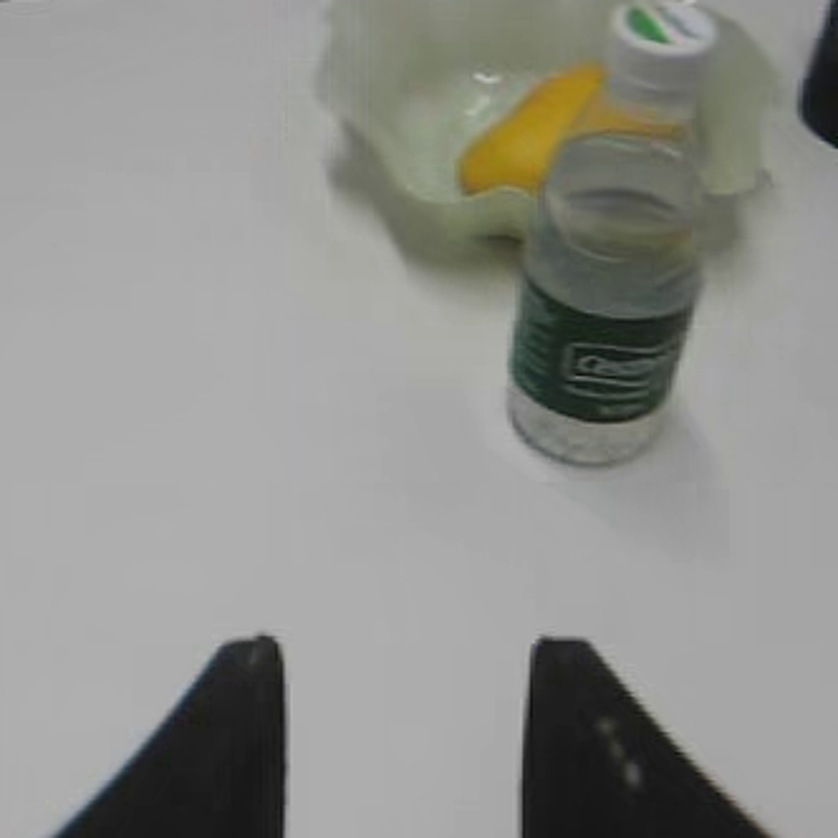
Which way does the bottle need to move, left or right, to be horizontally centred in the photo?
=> left
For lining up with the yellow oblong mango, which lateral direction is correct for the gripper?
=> right
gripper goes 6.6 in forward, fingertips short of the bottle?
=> yep
